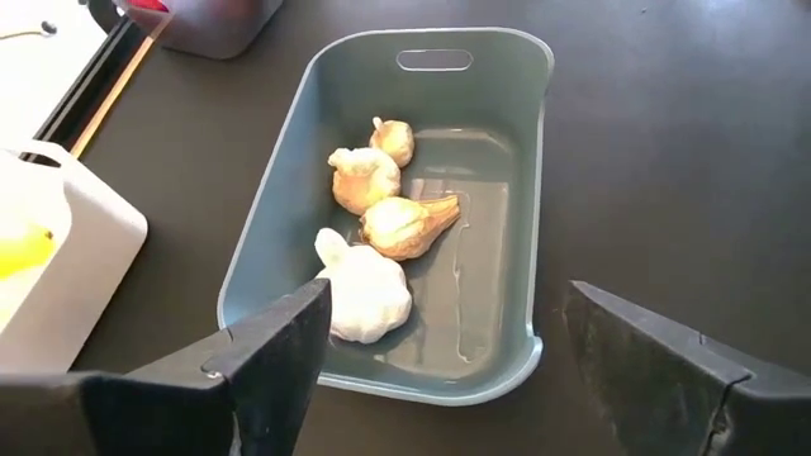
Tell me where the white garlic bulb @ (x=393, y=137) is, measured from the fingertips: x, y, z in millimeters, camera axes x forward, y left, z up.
(174, 21, 85)
